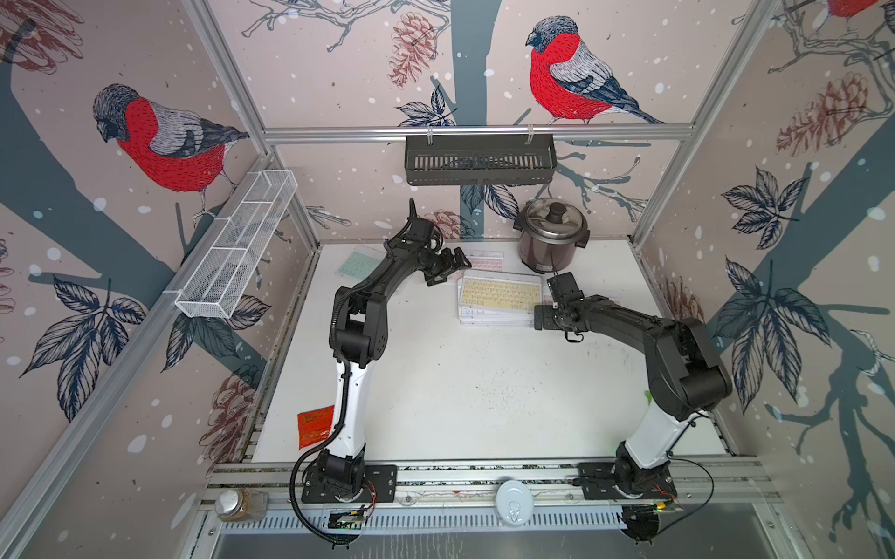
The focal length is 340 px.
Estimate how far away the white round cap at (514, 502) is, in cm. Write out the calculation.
Physical span ≈ 7.7 cm
Endpoints: (495, 502), (534, 502)
Apparent span = 534 - 495 = 39 px
Depth = focal length * physical span / apparent span = 340 * 7.7 / 39 = 67.1 cm
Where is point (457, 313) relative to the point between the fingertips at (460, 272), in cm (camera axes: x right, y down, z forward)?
-0.7, 12.2, -1.2
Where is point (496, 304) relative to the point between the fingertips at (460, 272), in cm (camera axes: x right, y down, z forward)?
10.7, 9.8, -0.5
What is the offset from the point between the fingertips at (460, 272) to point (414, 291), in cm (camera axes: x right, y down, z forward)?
-14.8, 6.3, 8.7
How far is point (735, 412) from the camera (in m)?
0.835
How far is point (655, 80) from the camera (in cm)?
85.9
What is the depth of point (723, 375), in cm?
49.6
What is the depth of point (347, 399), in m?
0.627
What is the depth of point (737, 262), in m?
0.795
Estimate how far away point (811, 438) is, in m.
0.653
